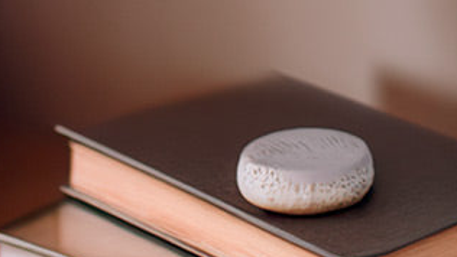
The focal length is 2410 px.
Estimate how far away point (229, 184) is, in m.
1.05
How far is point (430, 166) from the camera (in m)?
1.06
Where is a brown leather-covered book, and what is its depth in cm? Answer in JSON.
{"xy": [336, 249], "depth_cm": 98.5}
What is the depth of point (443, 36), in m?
1.16
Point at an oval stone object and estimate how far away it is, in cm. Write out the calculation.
Pixel: (305, 171)
Edge pixels: (237, 173), (373, 168)
Span in the image = √((373 − 237)² + (173 − 168)²) = 136 px
Real span ≈ 5.8 cm
Depth = focal length × real span / span in the image = 2410 × 5.8 / 136 = 102.8 cm
